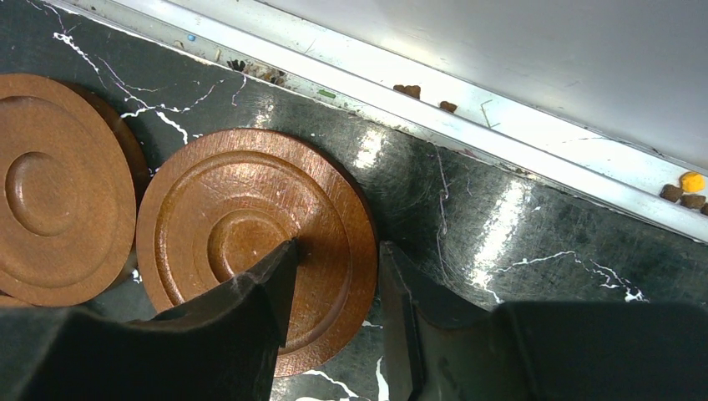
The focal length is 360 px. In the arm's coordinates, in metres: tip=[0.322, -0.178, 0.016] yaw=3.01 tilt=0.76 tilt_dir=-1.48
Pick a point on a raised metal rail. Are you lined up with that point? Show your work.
Raised metal rail: pixel (467, 129)
Going straight down, the gripper lands at: (335, 246)
Error right in the image ~ 0.052 m
Error up in the image ~ 0.048 m
Image right, in the arm's axes = (cos(yaw), sin(yaw)) = (cos(3.01), sin(3.01)) = (-0.991, 0.131)
Image up, in the arm's axes = (-sin(yaw), cos(yaw)) = (-0.131, -0.991)
Move = error right * image right + error up * image up = 0.052 * (-0.991, 0.131) + 0.048 * (-0.131, -0.991) = (-0.058, -0.041) m
Goal = tip + move = (0.322, -0.178) + (-0.058, -0.041) = (0.264, -0.219) m
Length of the move = sqrt((-0.058)**2 + (-0.041)**2) = 0.071 m
Lined up (within 0.02 m)? 0.071 >= 0.02, so no
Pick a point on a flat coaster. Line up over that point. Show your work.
Flat coaster: pixel (243, 209)
Going straight down, the gripper lands at: (335, 246)
Error right in the image ~ -0.038 m
Error up in the image ~ 0.016 m
Image right, in the arm's axes = (cos(yaw), sin(yaw)) = (cos(3.01), sin(3.01)) = (-0.991, 0.131)
Image up, in the arm's axes = (-sin(yaw), cos(yaw)) = (-0.131, -0.991)
Move = error right * image right + error up * image up = -0.038 * (-0.991, 0.131) + 0.016 * (-0.131, -0.991) = (0.036, -0.021) m
Goal = tip + move = (0.322, -0.178) + (0.036, -0.021) = (0.358, -0.199) m
Length of the move = sqrt(0.036**2 + (-0.021)**2) = 0.042 m
Already lined up (within 0.02 m)? 0.042 >= 0.02, so no
